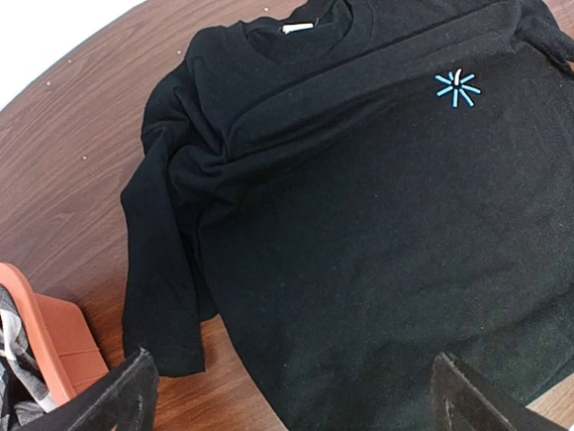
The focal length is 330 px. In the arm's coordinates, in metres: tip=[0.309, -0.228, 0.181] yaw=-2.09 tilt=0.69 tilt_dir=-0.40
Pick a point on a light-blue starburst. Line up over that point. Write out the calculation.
Light-blue starburst: pixel (458, 87)
Spot straight below the gripper: (313, 323)
Offset right in the picture ≈ 0.150 m
Offset up in the picture ≈ 0.216 m
Picture right, in the arm's axes = (cos(yaw), sin(yaw)) = (cos(-2.09), sin(-2.09)) = (-0.496, -0.868)
Picture up, in the arm's axes = (-sin(yaw), cos(yaw)) = (0.868, -0.496)
Move = offset right × picture right + offset up × picture up = 0.150 × (-0.496, -0.868) + 0.216 × (0.868, -0.496) = (0.113, -0.237) m
Target = tip + move = (0.309, -0.228) + (0.113, -0.237) = (0.422, -0.465) m
Distance to move = √(0.113² + (-0.237)²) = 0.263 m
Lined up already (within 0.02 m)? 0.263 ≥ 0.02, so no
